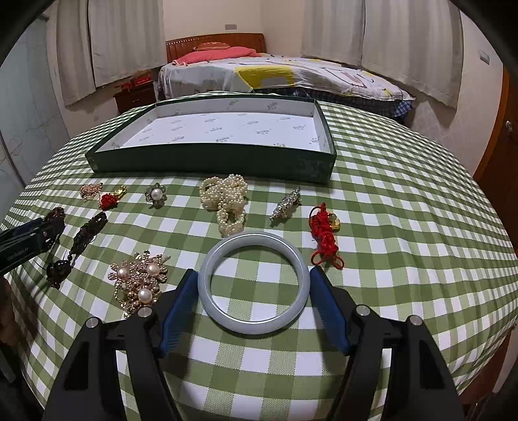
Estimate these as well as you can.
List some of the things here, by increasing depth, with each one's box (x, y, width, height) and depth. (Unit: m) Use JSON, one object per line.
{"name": "pearl flower brooch", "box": [108, 250, 61, 68], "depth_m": 0.106}
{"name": "red cord bracelet", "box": [309, 202, 35, 68], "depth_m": 0.136}
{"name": "pearl flower brooch", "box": [199, 174, 48, 63], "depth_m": 0.146}
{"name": "silver brooch", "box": [270, 187, 31, 34], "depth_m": 0.154}
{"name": "pearl flower brooch", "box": [145, 183, 22, 25], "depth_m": 0.160}
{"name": "rose gold brooch", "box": [80, 183, 23, 19], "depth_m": 0.185}
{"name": "dark green box", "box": [86, 94, 250, 90], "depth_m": 0.245}
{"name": "bed", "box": [158, 33, 257, 90], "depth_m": 0.623}
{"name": "red pillow", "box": [173, 46, 88, 18], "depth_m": 1.442}

